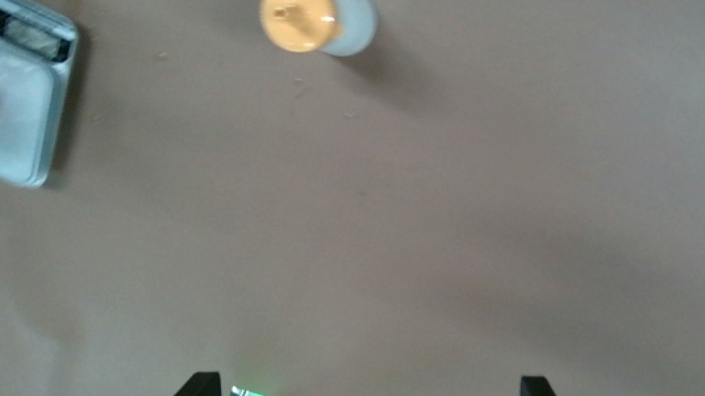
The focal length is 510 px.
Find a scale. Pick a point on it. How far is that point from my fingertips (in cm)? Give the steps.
Where the fingertips would meet: at (374, 386), depth ≈ 16.4 cm
Scale: at (29, 40), depth ≈ 53.5 cm
Ahead = object depth - fingertip depth = 53.5 - 16.4 = 37.1 cm
Right of the fingertips ≈ -39.1 cm
Down from the fingertips ≈ -23.1 cm
Total distance = √(ahead² + right² + down²) = √(37.1² + (-39.1)² + (-23.1)²) = 58.6 cm
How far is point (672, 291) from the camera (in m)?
0.588
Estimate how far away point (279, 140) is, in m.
0.570
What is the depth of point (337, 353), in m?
0.652
